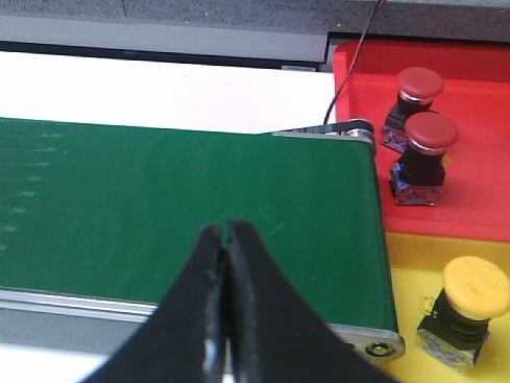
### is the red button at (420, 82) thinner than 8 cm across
yes

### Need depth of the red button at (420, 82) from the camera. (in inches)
17.1

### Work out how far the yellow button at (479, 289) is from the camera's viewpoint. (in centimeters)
29.3

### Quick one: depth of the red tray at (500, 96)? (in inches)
21.1

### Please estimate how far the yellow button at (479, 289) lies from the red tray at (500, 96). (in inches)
12.1

